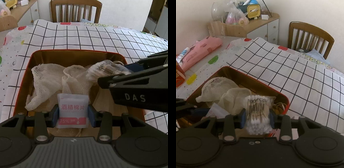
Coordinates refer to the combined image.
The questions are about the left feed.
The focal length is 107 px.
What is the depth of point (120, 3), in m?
0.830
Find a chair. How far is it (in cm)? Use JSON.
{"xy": [76, 1], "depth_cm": 74.3}
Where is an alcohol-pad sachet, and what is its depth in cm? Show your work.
Pixel: (72, 112)
Opposite edges: (71, 127), (74, 94)
Span in pixels = √((74 − 71)² + (127 − 94)²) = 33 px
Real span ≈ 4.5 cm
Depth = focal length × real span / span in pixels = 107 × 4.5 / 33 = 14.6 cm
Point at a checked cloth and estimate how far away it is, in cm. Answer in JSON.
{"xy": [88, 36], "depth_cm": 33.9}
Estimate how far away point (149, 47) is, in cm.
34.1
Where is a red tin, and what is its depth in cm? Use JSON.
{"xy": [23, 83], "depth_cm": 15.2}
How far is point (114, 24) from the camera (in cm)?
104.5
